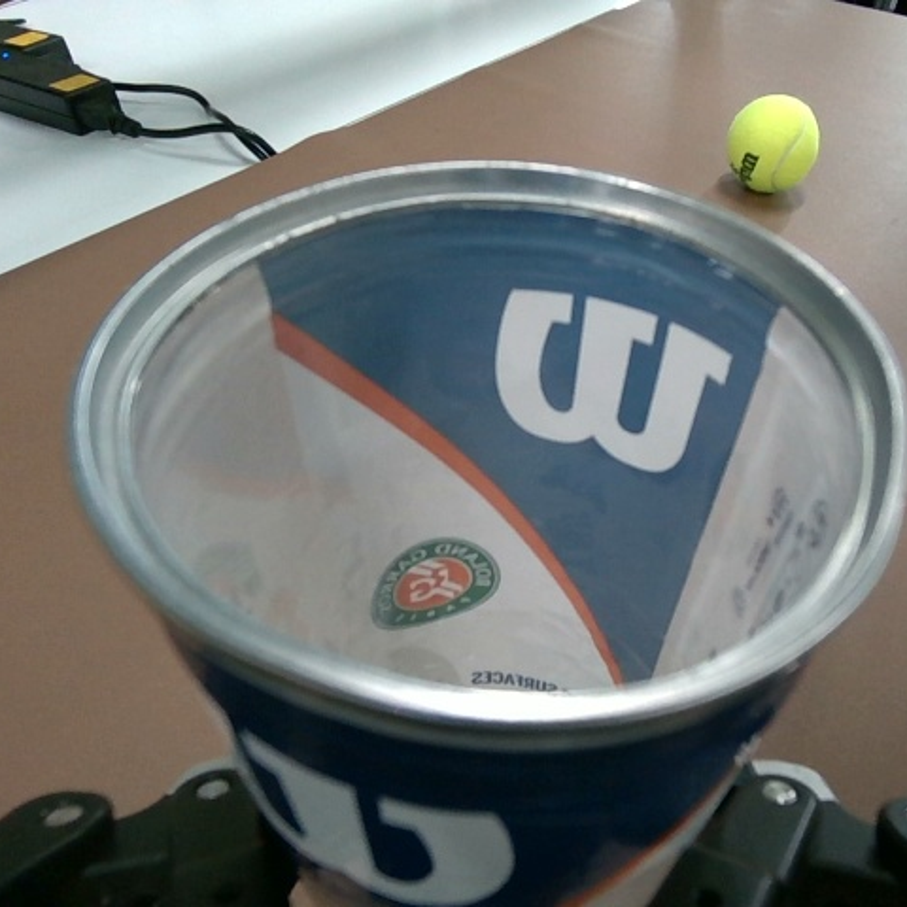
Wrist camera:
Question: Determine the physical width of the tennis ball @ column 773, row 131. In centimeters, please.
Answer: 6.4

